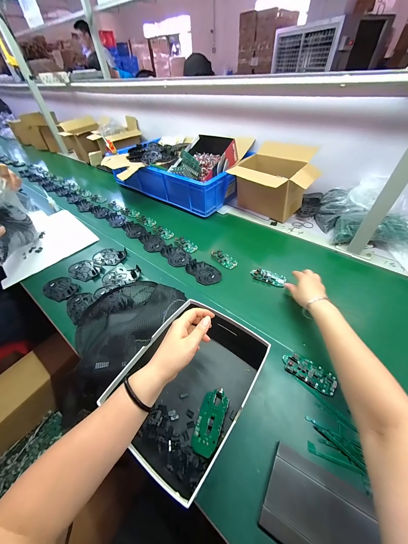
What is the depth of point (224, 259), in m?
0.66
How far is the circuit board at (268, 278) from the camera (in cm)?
59.4
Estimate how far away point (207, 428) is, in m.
0.35
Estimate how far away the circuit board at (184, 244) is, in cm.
72.2
